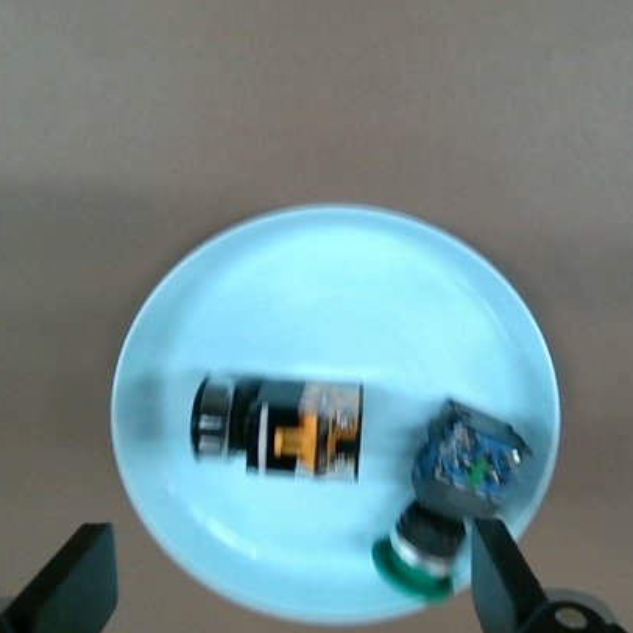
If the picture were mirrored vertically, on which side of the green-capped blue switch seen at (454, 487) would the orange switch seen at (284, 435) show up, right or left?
Left.
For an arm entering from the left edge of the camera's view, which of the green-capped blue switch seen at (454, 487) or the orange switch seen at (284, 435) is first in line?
The orange switch.
